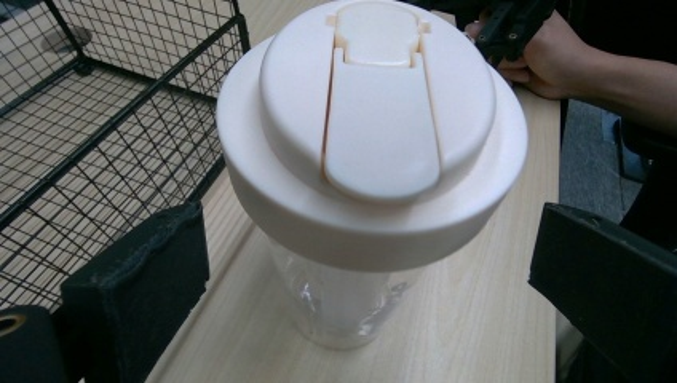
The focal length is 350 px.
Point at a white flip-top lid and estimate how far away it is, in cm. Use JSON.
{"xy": [369, 118], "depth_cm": 7.9}
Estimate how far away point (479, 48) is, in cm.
26.4
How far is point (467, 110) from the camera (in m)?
0.082
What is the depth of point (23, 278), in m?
0.229
